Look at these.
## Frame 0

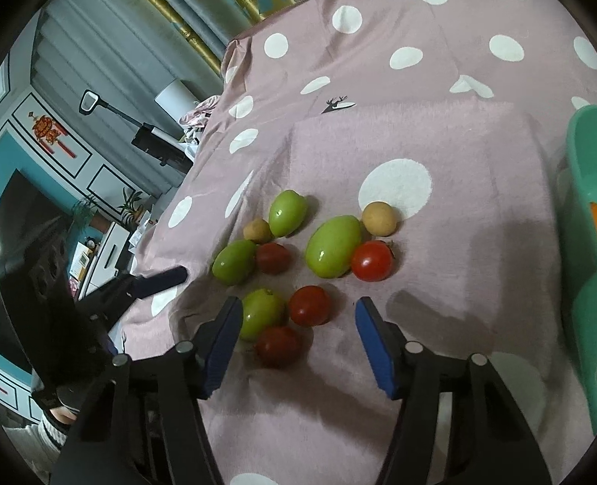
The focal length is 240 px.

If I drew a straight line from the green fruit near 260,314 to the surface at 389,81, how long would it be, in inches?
14.5 inches
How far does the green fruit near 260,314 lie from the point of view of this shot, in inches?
6.3 inches
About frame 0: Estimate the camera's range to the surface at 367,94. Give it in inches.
11.5 inches
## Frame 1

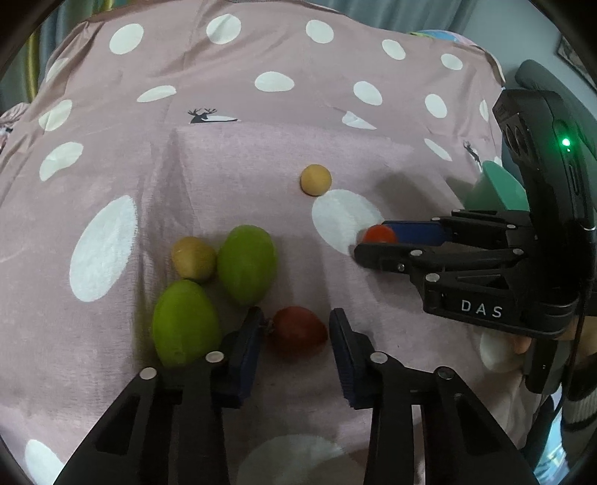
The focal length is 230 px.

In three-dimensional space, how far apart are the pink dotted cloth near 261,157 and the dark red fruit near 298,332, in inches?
5.7 inches
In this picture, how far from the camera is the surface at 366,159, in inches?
8.6 inches
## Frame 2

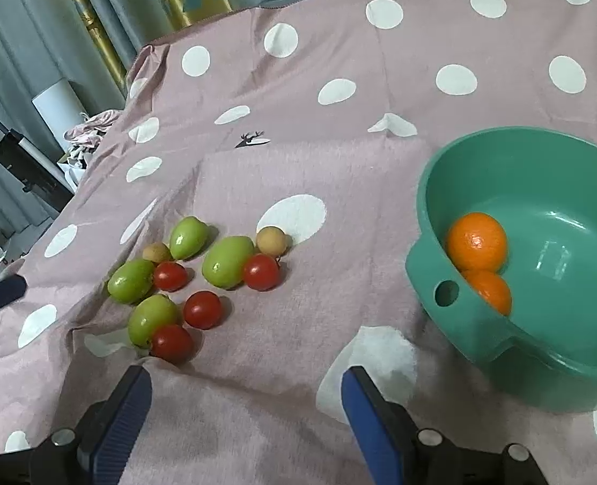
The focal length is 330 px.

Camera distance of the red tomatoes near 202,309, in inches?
9.1 inches
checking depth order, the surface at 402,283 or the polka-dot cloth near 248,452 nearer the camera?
the polka-dot cloth near 248,452
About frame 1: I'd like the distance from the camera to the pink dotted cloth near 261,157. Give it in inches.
7.2 inches
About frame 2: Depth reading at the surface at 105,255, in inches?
13.9 inches
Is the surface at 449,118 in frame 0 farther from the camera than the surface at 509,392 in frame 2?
yep
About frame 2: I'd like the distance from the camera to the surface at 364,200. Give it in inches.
11.5 inches
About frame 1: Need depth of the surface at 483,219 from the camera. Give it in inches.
5.1 inches
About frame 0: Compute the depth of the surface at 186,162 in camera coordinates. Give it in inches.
50.4 inches
